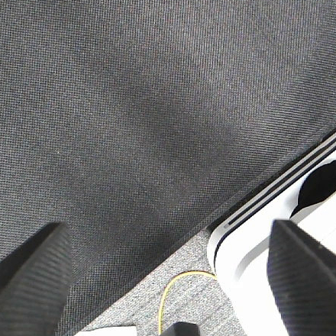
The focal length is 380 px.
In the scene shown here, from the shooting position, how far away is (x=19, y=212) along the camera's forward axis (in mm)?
281

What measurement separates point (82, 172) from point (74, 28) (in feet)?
0.357

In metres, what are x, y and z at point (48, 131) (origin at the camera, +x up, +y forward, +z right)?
(0.027, 0.282, -0.090)

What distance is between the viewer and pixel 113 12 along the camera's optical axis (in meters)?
0.283

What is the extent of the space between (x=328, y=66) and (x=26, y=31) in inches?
9.11

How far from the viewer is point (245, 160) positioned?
285 millimetres

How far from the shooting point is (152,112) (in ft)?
0.930

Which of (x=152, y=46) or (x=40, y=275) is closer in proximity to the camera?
(x=40, y=275)

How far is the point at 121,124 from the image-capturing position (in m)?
0.283

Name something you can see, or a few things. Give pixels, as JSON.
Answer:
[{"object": "yellow cable", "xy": [168, 286]}]

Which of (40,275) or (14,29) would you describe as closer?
(40,275)

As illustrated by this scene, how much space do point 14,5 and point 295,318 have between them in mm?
284

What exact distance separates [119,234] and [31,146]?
0.303ft

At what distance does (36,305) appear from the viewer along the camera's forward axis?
0.310ft

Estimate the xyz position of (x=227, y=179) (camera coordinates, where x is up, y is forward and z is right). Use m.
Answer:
(-0.008, 0.285, 0.045)

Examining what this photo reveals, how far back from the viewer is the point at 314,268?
0.297ft

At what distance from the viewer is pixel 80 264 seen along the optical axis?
0.282m
